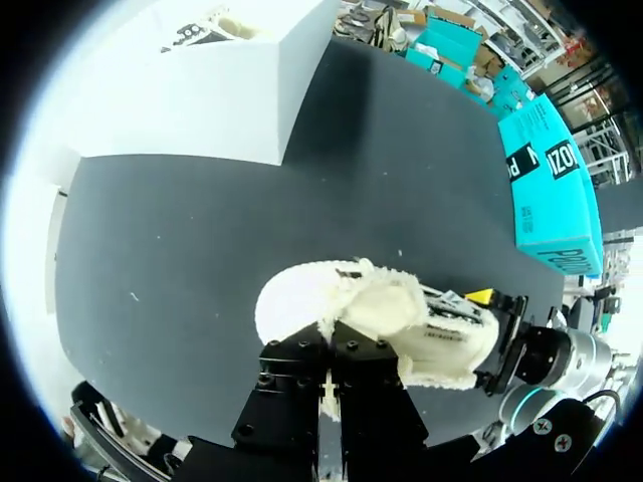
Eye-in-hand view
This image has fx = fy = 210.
Given pixel [232, 95] and pixel [346, 66], return the one farther from the camera. pixel [346, 66]
From this vantage point, how far off is pixel [191, 327]? approx. 16.8 centimeters
distance camera pixel [179, 340] approx. 16.3 centimeters
Report the point-to-point distance between pixel [480, 165] and pixel [179, 340]. approx. 46.9 centimeters
Is pixel [146, 268] or pixel [390, 143] the nearer one? pixel [146, 268]
the depth at pixel [480, 165]? approx. 25.8 centimeters
